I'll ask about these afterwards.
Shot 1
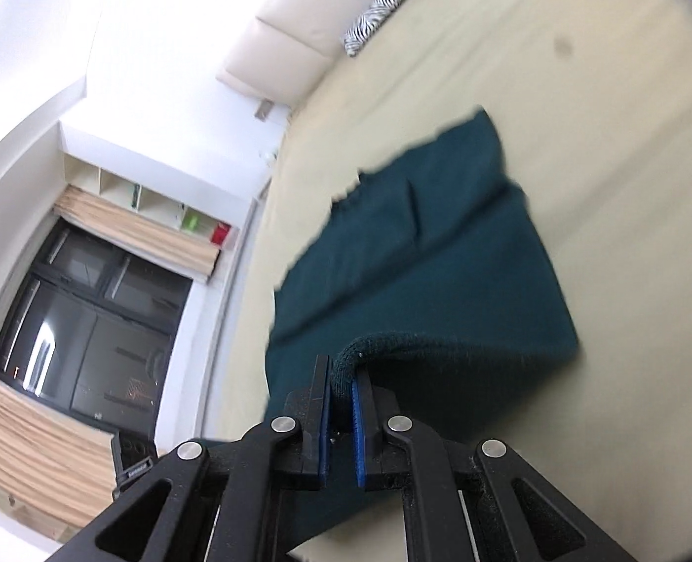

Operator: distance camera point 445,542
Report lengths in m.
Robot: The depth at point 445,542 is 0.04m.
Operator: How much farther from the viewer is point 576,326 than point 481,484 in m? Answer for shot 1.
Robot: Point 576,326 sits deeper in the scene than point 481,484, by 0.10m.
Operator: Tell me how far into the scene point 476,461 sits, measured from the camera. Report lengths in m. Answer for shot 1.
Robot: The image puts point 476,461 at a depth of 0.07m.
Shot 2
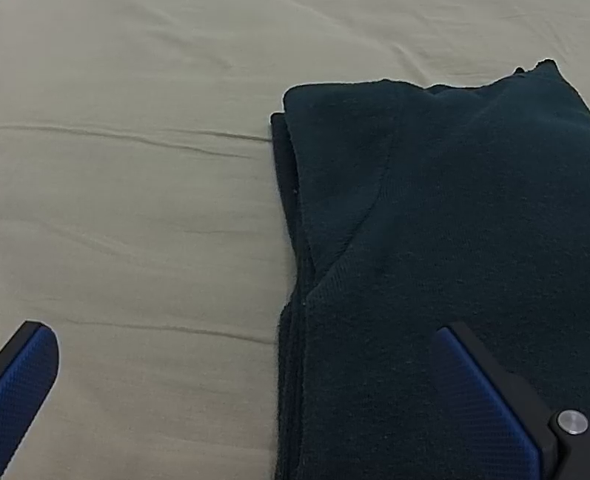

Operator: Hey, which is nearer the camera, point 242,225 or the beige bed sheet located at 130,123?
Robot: Of point 242,225 and the beige bed sheet located at 130,123, the camera is closer to point 242,225.
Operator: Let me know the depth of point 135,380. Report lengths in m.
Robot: Point 135,380 appears at a camera distance of 0.20m.
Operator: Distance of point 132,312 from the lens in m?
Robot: From the lens, point 132,312 is about 0.22m away.
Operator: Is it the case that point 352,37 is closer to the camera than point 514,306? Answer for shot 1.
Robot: Nope
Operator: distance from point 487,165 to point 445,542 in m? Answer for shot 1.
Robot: The estimated distance from point 445,542 to point 487,165 is 0.31m.
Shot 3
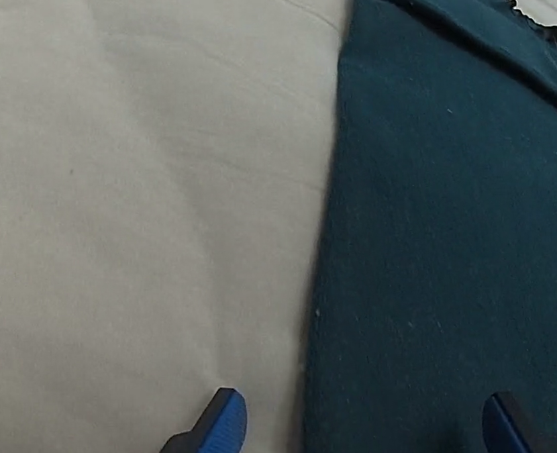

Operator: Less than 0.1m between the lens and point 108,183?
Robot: Nope
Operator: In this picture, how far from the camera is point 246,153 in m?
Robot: The z-distance from the camera to point 246,153 is 0.18m.
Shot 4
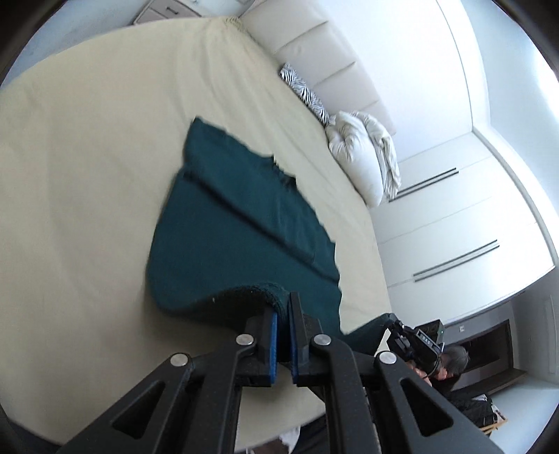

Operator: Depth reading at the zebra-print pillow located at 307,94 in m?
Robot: The zebra-print pillow located at 307,94 has a depth from the camera of 1.46m.
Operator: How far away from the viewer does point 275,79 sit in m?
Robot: The depth of point 275,79 is 1.06m.
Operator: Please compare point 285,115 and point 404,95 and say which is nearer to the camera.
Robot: Out of point 285,115 and point 404,95, closest to the camera is point 285,115.
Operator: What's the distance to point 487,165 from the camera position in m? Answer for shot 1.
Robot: The range from the camera to point 487,165 is 0.27m.
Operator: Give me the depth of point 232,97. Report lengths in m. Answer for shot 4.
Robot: From where the picture was taken, point 232,97 is about 0.50m away.
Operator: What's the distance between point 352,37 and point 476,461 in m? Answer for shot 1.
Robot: Point 476,461 lies at a distance from point 352,37 of about 1.93m.
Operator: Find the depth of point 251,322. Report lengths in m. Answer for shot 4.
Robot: The camera is separated from point 251,322 by 0.09m.
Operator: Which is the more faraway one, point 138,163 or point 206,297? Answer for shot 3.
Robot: Ranking point 138,163 and point 206,297 by depth, the farther comes out as point 138,163.
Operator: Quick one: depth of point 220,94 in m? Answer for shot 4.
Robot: Point 220,94 appears at a camera distance of 0.45m.
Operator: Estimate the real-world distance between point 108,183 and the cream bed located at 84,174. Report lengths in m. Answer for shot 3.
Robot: From point 108,183 to the cream bed located at 84,174 it is 0.01m.
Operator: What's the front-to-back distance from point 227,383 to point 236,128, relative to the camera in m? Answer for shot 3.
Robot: The offset in depth of point 236,128 relative to point 227,383 is 0.06m.
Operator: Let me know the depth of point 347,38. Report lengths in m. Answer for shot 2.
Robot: The camera is separated from point 347,38 by 0.38m.
